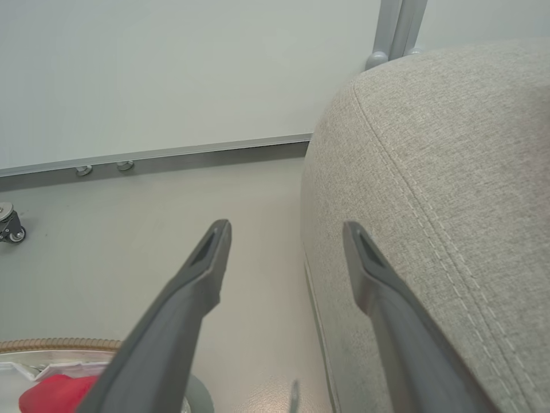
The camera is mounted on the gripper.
is the spot at (348, 91) nearer to camera compared to the spot at (74, 113)
Write 1 for yes and 0 for no.
Answer: 1
quick q: the seat @ (454, 201) farther from cam than the grey caster leg @ (1, 226)? Write 1 for yes and 0 for no.
Answer: 0
How far from the camera would you say the metal baseboard @ (140, 156) is? Use inches. No need to be exact. Write numbers in words.
Answer: Twenty-four inches.
Straight-line distance, the metal baseboard @ (140, 156) to the spot at (74, 113)? Use inches. No need to be exact. Write numbers in words.
Answer: Five inches.
What depth would a depth sensor at the camera report for the spot at (176, 236)? Use inches. No need to be exact. Write numbers in words.
Answer: Twenty-one inches.
